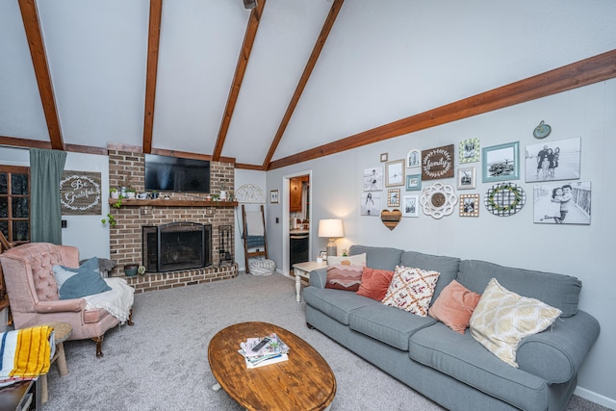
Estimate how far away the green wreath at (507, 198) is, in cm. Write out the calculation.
Edge pixels: (486, 196), (524, 196)
Physical span ≈ 32.4 cm
Span in the image = 524 − 486 = 38 px
Focal length ≈ 270 px
Depth = focal length × physical span / span in the image = 270 × 32.4 / 38 = 230.2 cm
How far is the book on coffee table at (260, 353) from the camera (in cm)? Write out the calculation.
Edge pixels: (241, 355), (287, 345)
Physical span ≈ 31.6 cm
Span in the image = √((287 − 241)² + (355 − 345)²) = 47 px
Depth = focal length × physical span / span in the image = 270 × 31.6 / 47 = 181.5 cm
